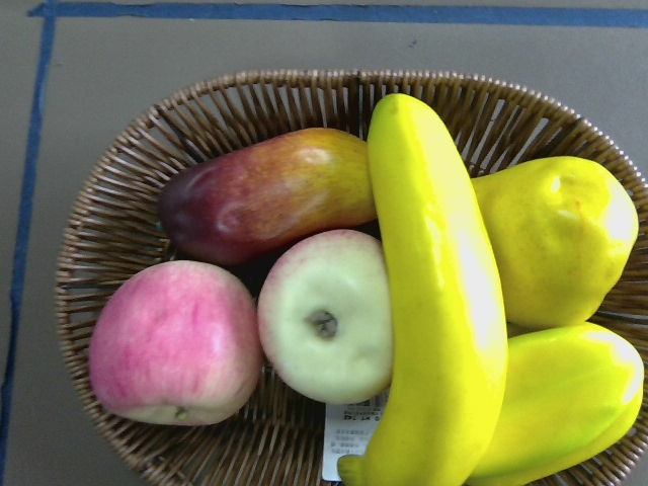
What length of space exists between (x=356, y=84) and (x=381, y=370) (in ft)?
0.417

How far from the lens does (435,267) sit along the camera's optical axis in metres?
0.153

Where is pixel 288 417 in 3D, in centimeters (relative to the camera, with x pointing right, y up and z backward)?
(-1.9, -9.1, -24.1)

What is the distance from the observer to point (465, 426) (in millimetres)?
151

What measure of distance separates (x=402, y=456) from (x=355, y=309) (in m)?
0.051

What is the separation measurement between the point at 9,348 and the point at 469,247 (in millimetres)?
287

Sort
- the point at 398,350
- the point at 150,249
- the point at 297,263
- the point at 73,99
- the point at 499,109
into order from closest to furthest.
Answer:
the point at 398,350, the point at 297,263, the point at 499,109, the point at 150,249, the point at 73,99

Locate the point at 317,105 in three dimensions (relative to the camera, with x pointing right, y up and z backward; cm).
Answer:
(-0.4, 6.5, -22.5)

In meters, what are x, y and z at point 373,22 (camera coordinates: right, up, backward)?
(0.026, 0.119, -0.254)

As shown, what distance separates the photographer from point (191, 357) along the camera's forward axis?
0.593ft

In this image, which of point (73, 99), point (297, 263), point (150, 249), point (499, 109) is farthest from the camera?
point (73, 99)

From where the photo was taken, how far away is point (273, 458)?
0.230 meters

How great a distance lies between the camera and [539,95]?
0.199m

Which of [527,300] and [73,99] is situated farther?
[73,99]

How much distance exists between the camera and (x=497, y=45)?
0.244 metres

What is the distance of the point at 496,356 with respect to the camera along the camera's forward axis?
0.154 meters

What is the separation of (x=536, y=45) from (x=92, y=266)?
25.1 centimetres

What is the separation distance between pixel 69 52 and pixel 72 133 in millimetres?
49

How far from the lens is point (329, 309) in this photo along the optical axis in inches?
6.88

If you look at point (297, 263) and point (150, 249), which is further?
point (150, 249)

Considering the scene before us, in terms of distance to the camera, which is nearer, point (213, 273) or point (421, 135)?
point (421, 135)

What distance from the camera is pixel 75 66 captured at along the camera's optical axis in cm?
28.2

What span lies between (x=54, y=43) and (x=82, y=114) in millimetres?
49
